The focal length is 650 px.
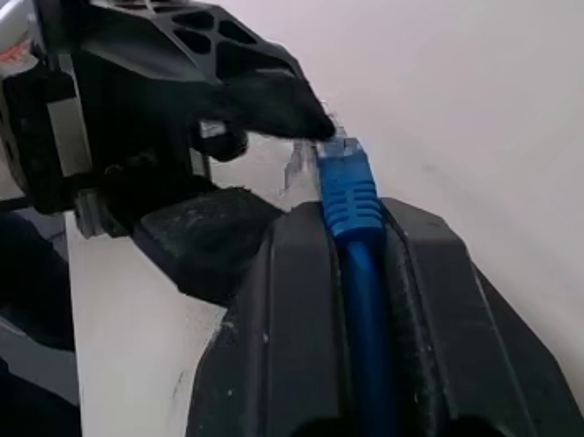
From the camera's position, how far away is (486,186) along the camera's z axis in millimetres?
226

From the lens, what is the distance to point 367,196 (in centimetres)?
9.0

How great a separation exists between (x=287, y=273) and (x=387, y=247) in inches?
0.64

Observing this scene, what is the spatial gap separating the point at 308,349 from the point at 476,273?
0.022m

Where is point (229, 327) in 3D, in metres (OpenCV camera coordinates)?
(-0.007, 0.011, 0.070)

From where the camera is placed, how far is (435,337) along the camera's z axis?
65mm

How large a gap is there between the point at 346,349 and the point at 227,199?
0.080 meters

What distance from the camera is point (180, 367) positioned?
253mm

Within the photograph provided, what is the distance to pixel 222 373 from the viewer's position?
6.5cm

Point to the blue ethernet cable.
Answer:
(352,262)

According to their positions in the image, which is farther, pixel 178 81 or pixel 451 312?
pixel 178 81

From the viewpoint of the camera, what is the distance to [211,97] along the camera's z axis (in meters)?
0.125

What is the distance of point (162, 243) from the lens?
13.6 cm

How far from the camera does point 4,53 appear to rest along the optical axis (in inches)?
6.69

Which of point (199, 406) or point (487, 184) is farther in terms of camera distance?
point (487, 184)

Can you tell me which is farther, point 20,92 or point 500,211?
point 500,211

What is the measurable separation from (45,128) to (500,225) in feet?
0.469

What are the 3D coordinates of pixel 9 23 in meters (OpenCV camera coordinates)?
(-0.078, -0.054, 0.173)
